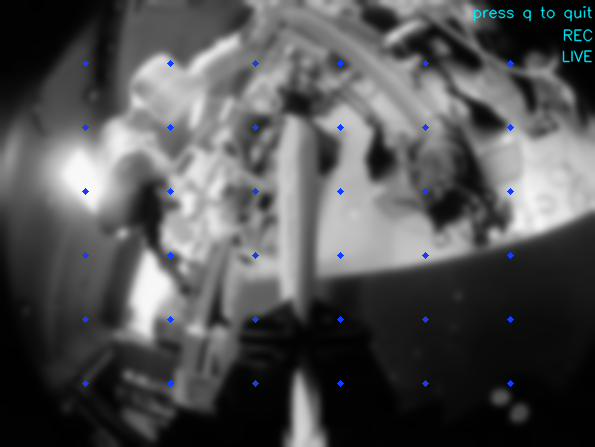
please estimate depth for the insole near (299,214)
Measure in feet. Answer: approx. 0.3 ft
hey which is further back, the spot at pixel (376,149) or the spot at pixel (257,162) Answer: the spot at pixel (257,162)
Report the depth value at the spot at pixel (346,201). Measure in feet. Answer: approx. 5.4 ft
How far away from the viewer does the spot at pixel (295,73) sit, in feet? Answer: approx. 10.3 ft
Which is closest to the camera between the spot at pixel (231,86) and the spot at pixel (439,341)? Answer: the spot at pixel (439,341)
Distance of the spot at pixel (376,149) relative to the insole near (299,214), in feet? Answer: approx. 2.9 ft
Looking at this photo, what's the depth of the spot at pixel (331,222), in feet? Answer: approx. 5.6 ft
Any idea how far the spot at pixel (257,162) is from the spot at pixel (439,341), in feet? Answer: approx. 8.0 ft
